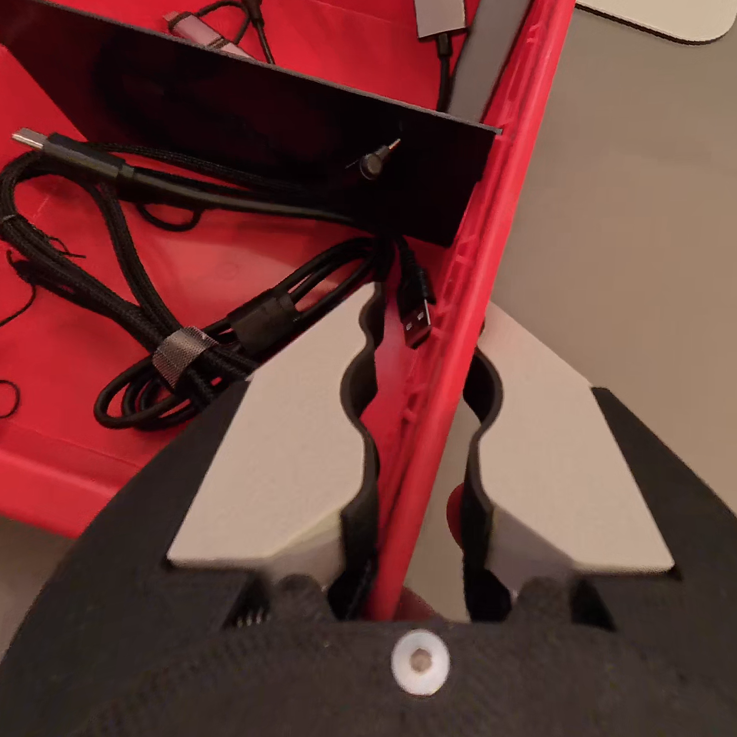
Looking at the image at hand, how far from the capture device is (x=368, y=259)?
0.641ft

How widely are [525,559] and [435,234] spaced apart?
155 millimetres

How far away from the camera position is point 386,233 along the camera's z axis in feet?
0.624

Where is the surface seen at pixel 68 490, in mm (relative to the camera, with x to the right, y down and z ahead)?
(-76, 31, 135)

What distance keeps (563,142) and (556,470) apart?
221 mm

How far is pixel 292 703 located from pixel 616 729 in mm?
31

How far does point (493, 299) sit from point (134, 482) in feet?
0.548

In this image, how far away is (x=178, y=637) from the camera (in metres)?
0.060

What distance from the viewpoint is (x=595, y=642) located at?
5.1 centimetres

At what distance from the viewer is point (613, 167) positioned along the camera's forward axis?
0.742 ft

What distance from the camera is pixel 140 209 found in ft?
0.700

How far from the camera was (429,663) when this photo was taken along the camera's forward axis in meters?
0.054

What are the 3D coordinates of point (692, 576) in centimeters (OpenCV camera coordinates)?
(4.3, 2.7, 6.0)

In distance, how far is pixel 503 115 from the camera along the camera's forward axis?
140 millimetres

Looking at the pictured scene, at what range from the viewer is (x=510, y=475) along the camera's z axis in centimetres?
7.5

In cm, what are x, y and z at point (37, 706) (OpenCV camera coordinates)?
(-3.4, 3.5, 5.6)
